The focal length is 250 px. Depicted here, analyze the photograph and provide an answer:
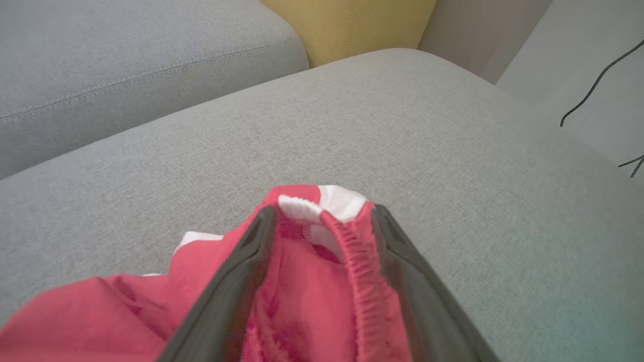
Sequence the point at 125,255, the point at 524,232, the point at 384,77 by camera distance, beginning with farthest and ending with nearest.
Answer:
the point at 384,77
the point at 524,232
the point at 125,255

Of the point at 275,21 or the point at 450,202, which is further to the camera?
the point at 275,21

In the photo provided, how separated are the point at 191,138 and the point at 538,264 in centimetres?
33.3

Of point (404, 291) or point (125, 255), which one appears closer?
point (404, 291)

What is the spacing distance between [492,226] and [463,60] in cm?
57.2

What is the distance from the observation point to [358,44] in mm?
517

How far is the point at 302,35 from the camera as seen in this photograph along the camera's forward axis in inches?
21.14

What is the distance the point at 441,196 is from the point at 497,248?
0.205 ft

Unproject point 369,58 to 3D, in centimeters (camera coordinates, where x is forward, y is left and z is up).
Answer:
(41.0, -7.9, 22.5)

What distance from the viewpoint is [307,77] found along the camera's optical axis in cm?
34.3

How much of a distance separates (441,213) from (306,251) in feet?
0.484

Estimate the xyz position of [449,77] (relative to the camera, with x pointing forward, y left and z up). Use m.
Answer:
(0.402, -0.211, 0.190)

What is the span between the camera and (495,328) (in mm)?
166

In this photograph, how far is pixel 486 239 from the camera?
20.8 cm

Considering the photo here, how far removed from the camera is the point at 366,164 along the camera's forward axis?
236 millimetres

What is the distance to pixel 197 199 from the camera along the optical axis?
189 millimetres

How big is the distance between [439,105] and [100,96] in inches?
18.52

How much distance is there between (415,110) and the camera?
0.312m

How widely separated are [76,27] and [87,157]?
32.6 cm

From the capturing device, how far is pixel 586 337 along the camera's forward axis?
0.585 ft

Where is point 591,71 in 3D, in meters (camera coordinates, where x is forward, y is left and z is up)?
(0.622, -0.734, 0.328)

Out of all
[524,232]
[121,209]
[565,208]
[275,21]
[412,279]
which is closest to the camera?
[412,279]

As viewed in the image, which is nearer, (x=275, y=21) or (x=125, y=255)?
(x=125, y=255)
